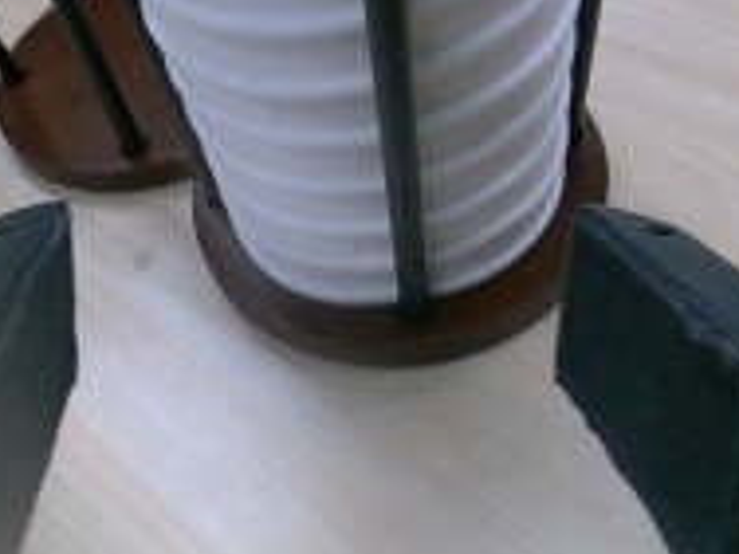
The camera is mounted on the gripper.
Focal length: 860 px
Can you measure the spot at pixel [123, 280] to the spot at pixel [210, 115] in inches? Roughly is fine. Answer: I get 3 inches.
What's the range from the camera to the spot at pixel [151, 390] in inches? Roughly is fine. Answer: Roughly 8 inches.
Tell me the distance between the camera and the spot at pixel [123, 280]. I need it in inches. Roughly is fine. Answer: The camera is 9 inches from the spot at pixel [123, 280].
